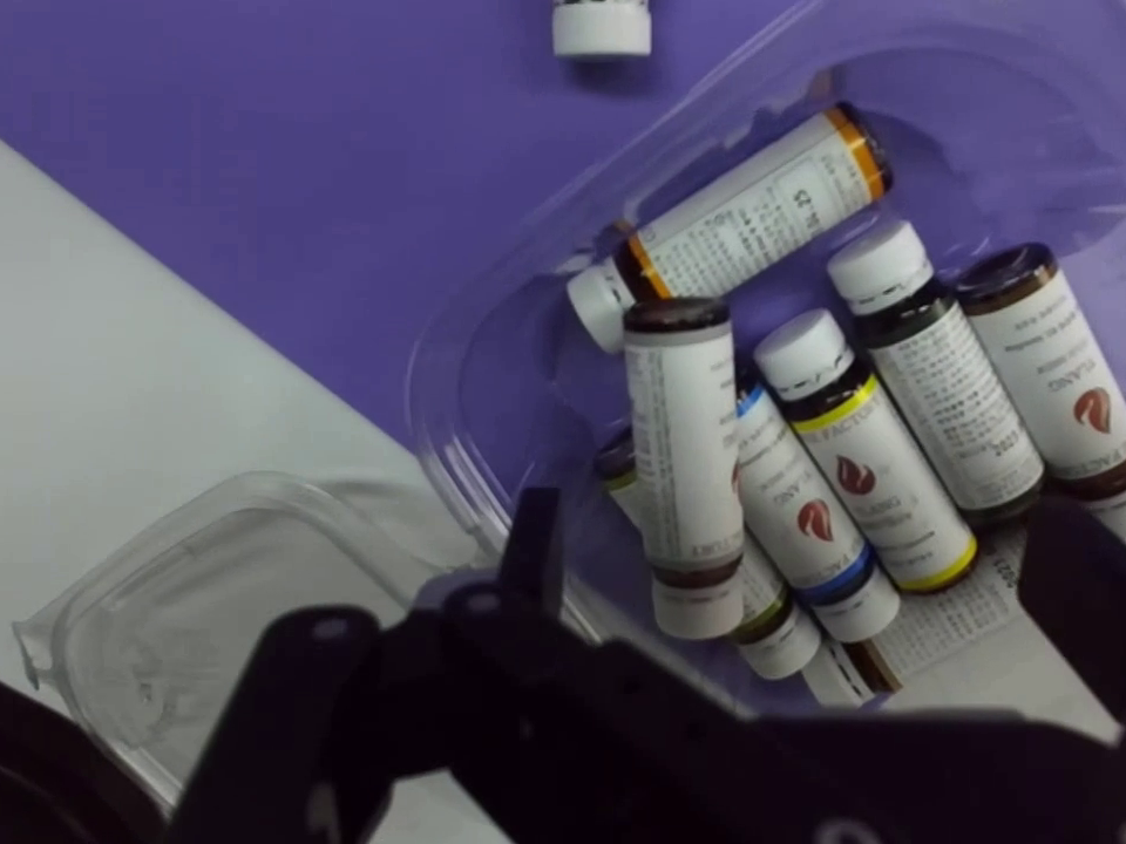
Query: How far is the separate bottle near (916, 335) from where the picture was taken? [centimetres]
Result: 20.1 cm
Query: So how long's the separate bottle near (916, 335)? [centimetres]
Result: 8.1 cm
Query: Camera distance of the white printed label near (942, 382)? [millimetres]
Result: 204 mm
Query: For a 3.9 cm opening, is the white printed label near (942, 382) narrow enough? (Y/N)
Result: Y
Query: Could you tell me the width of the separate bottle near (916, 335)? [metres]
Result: 0.023 m
